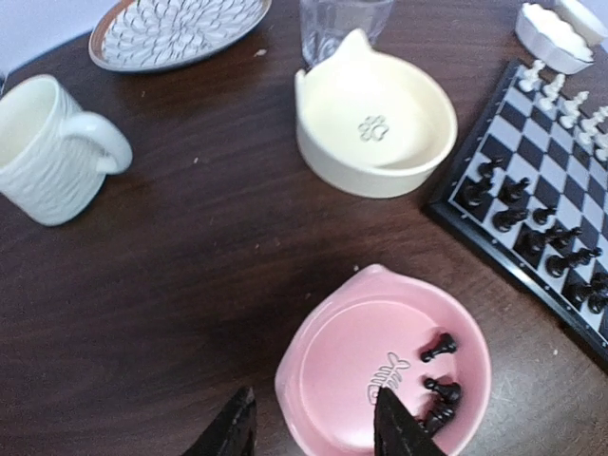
- How much distance separates the camera from point (365, 266)?
A: 22.5 centimetres B: 12.5 centimetres
- A: 22.5 centimetres
- For point (283, 350) and point (555, 44), whose distance to the camera is larger?
A: point (283, 350) B: point (555, 44)
- B: point (555, 44)
- How far is point (457, 229) from where the picture was taken?
A: 22.5 centimetres B: 41.0 centimetres
- A: 22.5 centimetres
- If you stretched a string from point (555, 44) straight to point (365, 266), how long would it be?
A: 90.9 centimetres B: 41.7 centimetres C: 8.8 centimetres D: 19.1 centimetres
- B: 41.7 centimetres
- Tell me the distance from the viewpoint to point (172, 230).
A: 220.4 centimetres B: 22.4 centimetres C: 102.9 centimetres D: 48.1 centimetres
- B: 22.4 centimetres
